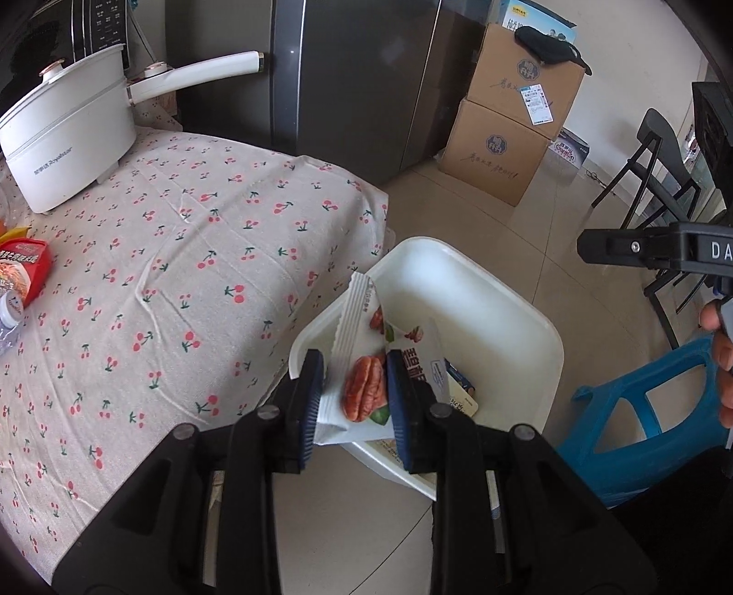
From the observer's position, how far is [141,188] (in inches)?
9.29

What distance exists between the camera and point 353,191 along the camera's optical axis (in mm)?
254

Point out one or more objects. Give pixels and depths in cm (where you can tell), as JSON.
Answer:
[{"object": "white nut snack packet", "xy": [362, 339], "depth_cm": 11.8}, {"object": "blue stool", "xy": [642, 412]}, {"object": "white trash bin", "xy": [504, 316], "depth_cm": 29.4}]

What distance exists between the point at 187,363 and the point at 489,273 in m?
0.29

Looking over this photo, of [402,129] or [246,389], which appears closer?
[246,389]

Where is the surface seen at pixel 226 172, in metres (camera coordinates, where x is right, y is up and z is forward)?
(-0.135, 0.122, 0.256)

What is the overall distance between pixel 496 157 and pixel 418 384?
965 mm

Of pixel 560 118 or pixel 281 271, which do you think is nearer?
pixel 281 271

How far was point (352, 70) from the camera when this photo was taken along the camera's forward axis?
382mm

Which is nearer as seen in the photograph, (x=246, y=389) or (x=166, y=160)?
(x=246, y=389)

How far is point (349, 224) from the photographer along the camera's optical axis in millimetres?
248

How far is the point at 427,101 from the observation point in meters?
0.66

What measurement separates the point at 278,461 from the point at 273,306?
125mm

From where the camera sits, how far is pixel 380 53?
15.59 inches

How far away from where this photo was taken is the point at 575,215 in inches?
39.56

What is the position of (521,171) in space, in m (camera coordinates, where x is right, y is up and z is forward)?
(0.571, 0.400, 0.781)

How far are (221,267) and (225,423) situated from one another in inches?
4.26

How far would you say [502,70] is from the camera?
0.57 metres
